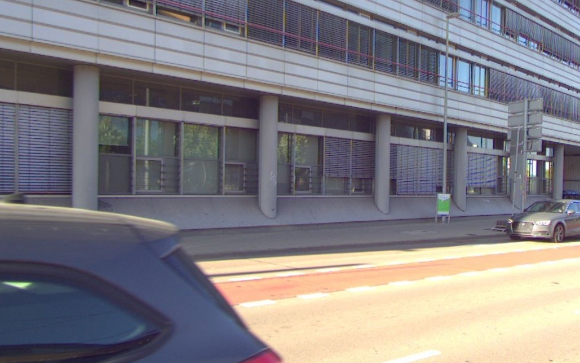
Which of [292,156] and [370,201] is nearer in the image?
[292,156]

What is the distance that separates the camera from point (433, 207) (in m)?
24.8

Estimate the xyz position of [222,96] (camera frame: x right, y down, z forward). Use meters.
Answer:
(-2.10, -2.61, 18.18)

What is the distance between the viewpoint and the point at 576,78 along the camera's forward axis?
34230mm

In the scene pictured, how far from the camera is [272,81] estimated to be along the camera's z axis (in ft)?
58.3

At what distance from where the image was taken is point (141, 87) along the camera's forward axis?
1640cm

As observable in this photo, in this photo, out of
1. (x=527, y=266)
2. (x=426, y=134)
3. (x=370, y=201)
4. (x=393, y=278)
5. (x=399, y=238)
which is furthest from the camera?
(x=426, y=134)

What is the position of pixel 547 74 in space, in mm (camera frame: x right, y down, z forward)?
(15062, -5973, 31755)

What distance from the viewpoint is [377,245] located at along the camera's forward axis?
15998 mm

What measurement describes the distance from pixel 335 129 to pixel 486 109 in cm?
959

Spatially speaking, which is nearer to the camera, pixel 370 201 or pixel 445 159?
pixel 370 201

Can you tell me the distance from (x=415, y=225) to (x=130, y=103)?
11388mm

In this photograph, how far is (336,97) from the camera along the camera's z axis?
1992 centimetres

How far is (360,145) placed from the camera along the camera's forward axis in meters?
22.5

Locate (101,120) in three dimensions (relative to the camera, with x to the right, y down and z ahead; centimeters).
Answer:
(-516, -162, 1593)

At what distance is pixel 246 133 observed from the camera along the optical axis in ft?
62.6

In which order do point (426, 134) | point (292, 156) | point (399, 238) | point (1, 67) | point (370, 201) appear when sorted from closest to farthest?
point (1, 67)
point (399, 238)
point (292, 156)
point (370, 201)
point (426, 134)

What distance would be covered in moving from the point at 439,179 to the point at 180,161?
13.7 meters

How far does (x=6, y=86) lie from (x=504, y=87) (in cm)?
2276

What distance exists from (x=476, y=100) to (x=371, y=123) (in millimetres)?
6349

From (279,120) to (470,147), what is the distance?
41.3ft

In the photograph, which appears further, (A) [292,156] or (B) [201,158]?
(A) [292,156]

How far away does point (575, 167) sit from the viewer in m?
44.5
